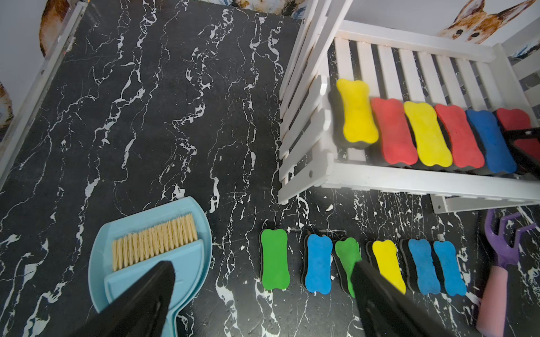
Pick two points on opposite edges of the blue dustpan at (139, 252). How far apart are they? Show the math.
Physical size ≈ 15.1 cm
Endpoints: (96, 236), (205, 278)
Size in pixels = √((205 - 96)² + (278 - 236)²) = 117 px
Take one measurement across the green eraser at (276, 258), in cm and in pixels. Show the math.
Physical size ≈ 3.5 cm
Endpoints: (261, 259), (286, 258)
Size in pixels = √((286 - 261)² + (259 - 258)²) = 25 px
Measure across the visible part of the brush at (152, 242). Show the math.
Physical size ≈ 3.7 cm
Endpoints: (147, 228), (157, 255)
Size in pixels = √((157 - 147)² + (255 - 228)²) = 29 px
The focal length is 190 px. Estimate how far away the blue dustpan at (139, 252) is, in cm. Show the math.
Distance from the camera = focal length × physical size / size in pixels = 190 × 15.1 / 117 = 24.5 cm
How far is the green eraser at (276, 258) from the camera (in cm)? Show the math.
Distance from the camera = focal length × physical size / size in pixels = 190 × 3.5 / 25 = 26.6 cm
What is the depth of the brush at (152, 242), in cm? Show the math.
Distance from the camera = focal length × physical size / size in pixels = 190 × 3.7 / 29 = 24.2 cm
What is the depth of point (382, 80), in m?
0.245
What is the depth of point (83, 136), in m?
0.294
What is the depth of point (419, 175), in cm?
18.6
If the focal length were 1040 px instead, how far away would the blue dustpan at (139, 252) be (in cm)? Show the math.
Distance from the camera = focal length × physical size / size in pixels = 1040 × 15.1 / 117 = 134.2 cm
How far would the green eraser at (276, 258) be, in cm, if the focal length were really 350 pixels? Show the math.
Distance from the camera = focal length × physical size / size in pixels = 350 × 3.5 / 25 = 49.0 cm
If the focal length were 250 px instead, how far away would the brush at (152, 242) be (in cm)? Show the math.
Distance from the camera = focal length × physical size / size in pixels = 250 × 3.7 / 29 = 31.9 cm
